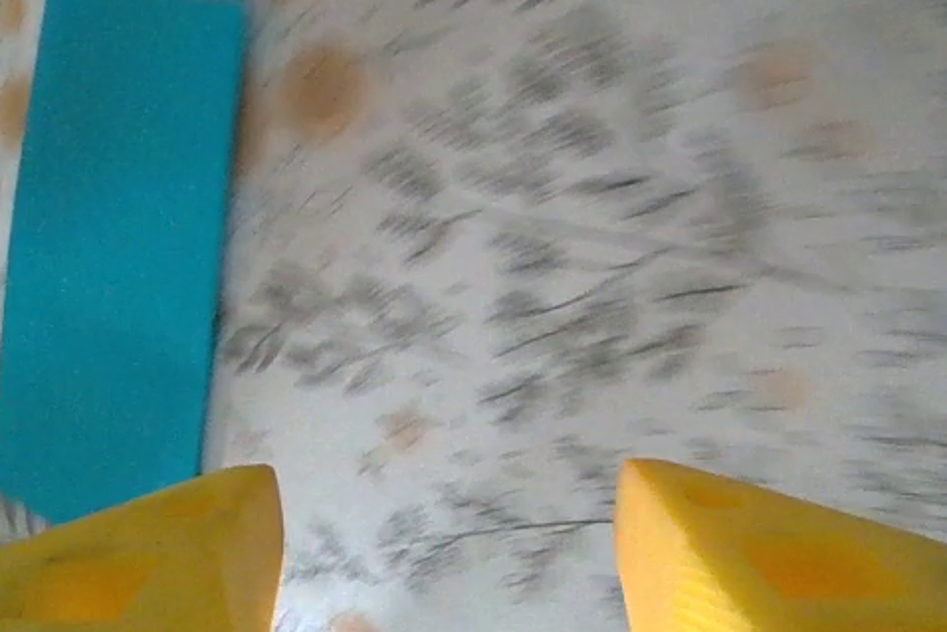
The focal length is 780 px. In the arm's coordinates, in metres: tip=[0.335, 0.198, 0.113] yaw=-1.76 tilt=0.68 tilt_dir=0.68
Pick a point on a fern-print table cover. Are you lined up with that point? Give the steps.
Fern-print table cover: pixel (656, 135)
Where the gripper would land if lowered vertically: (668, 351)
Gap right in the picture ≈ -0.001 m
Gap up in the picture ≈ 0.049 m
Picture right, in the arm's axes = (cos(yaw), sin(yaw)) = (cos(-1.76), sin(-1.76)) = (-0.188, -0.982)
Picture up, in the arm's axes = (-sin(yaw), cos(yaw)) = (0.982, -0.188)
Move = gap right · picture right + gap up · picture up = -0.001 · (-0.188, -0.982) + 0.049 · (0.982, -0.188) = (0.048, -0.008) m
Goal = tip + move = (0.335, 0.198) + (0.048, -0.008) = (0.383, 0.190) m
Distance to move = √(0.048² + (-0.008)²) = 0.049 m
Lined up (within 0.02 m)? 0.049 ≥ 0.02, so no
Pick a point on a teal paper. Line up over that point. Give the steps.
Teal paper: pixel (119, 220)
Where the gripper would land if lowered vertically: (668, 351)
Gap right in the picture ≈ -0.186 m
Gap up in the picture ≈ 0.029 m
Picture right, in the arm's axes = (cos(yaw), sin(yaw)) = (cos(-1.76), sin(-1.76)) = (-0.188, -0.982)
Picture up, in the arm's axes = (-sin(yaw), cos(yaw)) = (0.982, -0.188)
Move = gap right · picture right + gap up · picture up = -0.186 · (-0.188, -0.982) + 0.029 · (0.982, -0.188) = (0.063, 0.177) m
Goal = tip + move = (0.335, 0.198) + (0.063, 0.177) = (0.398, 0.375) m
Distance to move = √(0.063² + 0.177²) = 0.188 m
Lined up before moving (within 0.02 m)? 0.188 ≥ 0.02, so no
